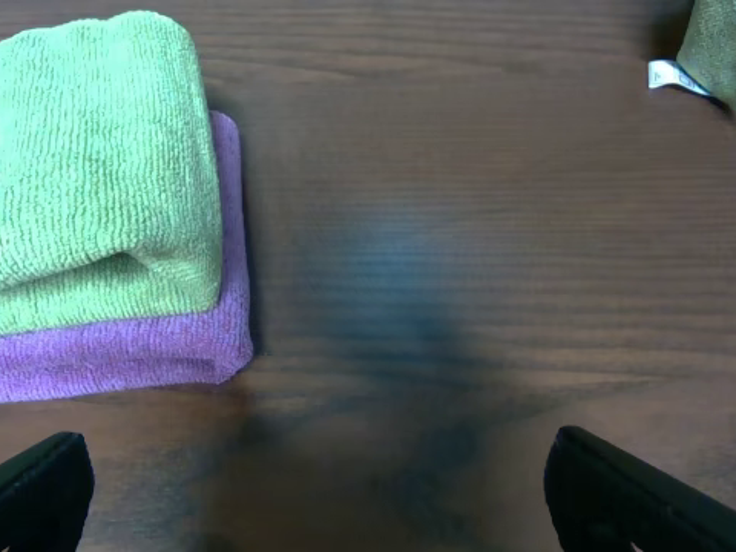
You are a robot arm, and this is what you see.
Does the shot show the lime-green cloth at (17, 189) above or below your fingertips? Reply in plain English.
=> The lime-green cloth at (17, 189) appears above the fingertips in the shot.
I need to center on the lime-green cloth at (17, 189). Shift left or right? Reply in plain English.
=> Relative to the end effector, the lime-green cloth at (17, 189) falls on the left.
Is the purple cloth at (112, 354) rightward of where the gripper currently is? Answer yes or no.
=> no
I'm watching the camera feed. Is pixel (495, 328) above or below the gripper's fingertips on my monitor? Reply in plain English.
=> In the photo, pixel (495, 328) is above the gripper's fingertips.
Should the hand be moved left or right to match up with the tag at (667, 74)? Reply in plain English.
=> To center on the tag at (667, 74), the arm must translate right.
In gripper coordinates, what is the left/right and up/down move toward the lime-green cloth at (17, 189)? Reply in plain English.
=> In the gripper's own frame, pointing the fingers straight at the lime-green cloth at (17, 189) calls for a shift of 8 cm to the left and 3 cm up.
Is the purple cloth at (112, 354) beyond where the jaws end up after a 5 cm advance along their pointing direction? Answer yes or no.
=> yes
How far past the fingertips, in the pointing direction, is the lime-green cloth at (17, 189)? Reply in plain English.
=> The lime-green cloth at (17, 189) lies ahead of the gripper tips, along the gripper axis, by 6 cm.
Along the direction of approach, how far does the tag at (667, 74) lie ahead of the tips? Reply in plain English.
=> Depth-wise, along the approach, the tag at (667, 74) lies in front of the fingers by 23 cm.
